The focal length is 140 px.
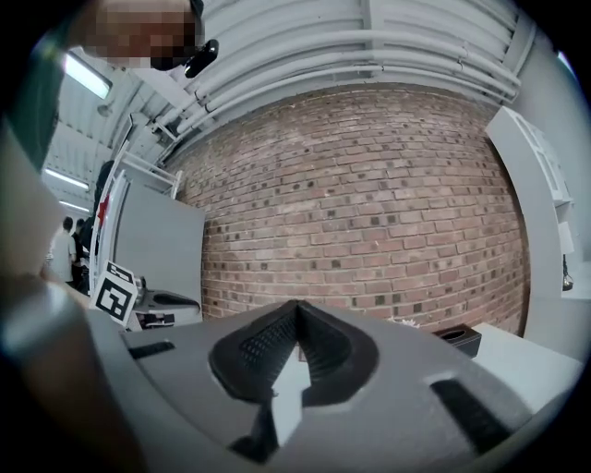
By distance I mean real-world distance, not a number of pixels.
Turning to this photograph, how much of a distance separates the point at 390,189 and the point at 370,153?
234mm

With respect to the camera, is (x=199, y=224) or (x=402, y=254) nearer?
(x=402, y=254)

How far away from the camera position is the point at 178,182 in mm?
1033

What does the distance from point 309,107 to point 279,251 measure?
1071 mm

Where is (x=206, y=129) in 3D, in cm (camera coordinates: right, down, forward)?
(-108.1, -122.5, 125.6)

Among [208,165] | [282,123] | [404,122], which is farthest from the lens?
[208,165]

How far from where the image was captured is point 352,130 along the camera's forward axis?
0.706m

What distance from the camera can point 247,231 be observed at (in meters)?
0.775

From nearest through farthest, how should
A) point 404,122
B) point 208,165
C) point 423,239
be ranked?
point 423,239, point 404,122, point 208,165

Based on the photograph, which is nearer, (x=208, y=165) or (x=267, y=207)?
(x=267, y=207)

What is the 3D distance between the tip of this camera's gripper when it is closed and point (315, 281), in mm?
544

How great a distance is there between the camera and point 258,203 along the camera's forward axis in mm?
790

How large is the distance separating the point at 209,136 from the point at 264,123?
29.78 inches

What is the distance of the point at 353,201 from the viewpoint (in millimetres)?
634

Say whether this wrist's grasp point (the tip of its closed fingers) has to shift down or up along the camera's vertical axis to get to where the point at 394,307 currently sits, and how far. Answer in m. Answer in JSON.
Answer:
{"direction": "down", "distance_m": 0.271}

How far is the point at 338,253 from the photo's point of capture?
61.0cm

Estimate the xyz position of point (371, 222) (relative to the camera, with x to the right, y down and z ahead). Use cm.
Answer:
(34.0, -4.9, 59.2)

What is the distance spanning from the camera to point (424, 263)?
19.17 inches

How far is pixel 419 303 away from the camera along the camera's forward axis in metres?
0.458

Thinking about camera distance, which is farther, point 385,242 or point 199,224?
point 199,224

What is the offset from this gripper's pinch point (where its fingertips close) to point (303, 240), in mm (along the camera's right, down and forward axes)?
(36, -15, 563)

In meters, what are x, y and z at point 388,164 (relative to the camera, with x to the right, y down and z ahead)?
(0.475, -0.355, 0.611)

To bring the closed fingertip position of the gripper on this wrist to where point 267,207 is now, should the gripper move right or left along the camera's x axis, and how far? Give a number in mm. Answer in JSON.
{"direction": "left", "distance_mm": 162}

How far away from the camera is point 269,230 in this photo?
734mm

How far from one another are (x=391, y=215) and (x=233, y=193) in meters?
0.933

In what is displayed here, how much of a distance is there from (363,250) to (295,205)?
40.1cm

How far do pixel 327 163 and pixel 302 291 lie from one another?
2.228 ft
